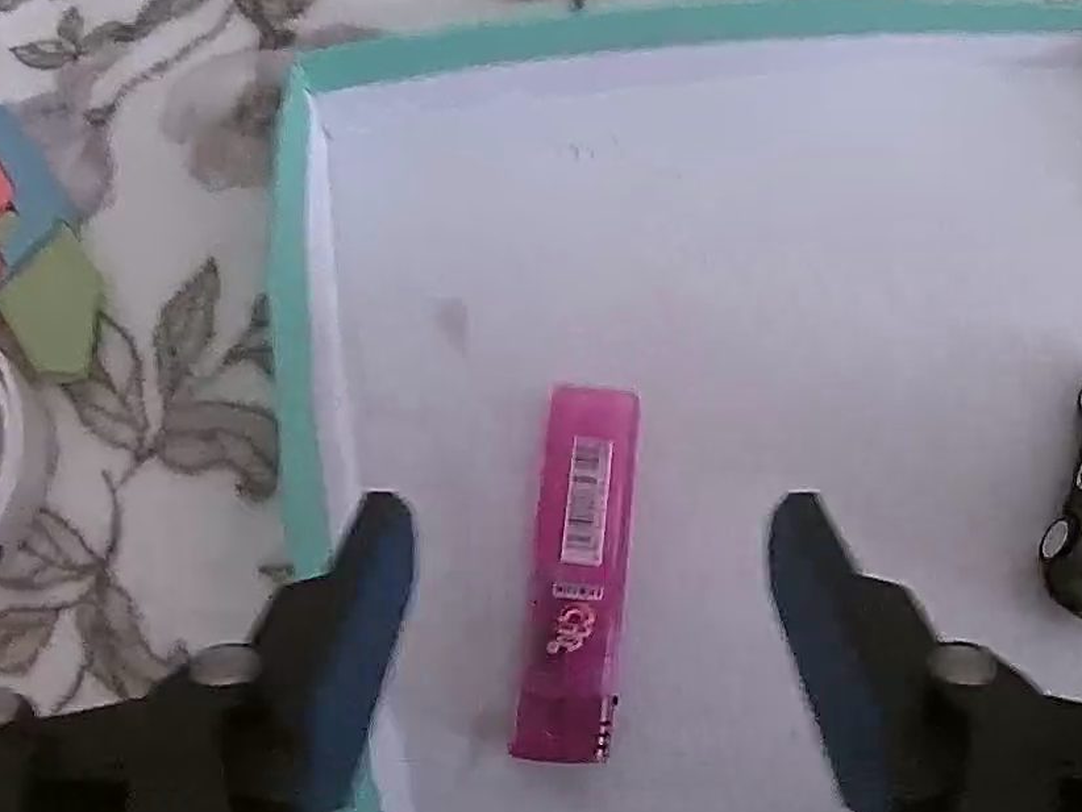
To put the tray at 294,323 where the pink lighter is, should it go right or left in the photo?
right
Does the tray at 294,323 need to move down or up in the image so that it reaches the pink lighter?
down
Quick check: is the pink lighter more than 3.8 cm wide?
No.
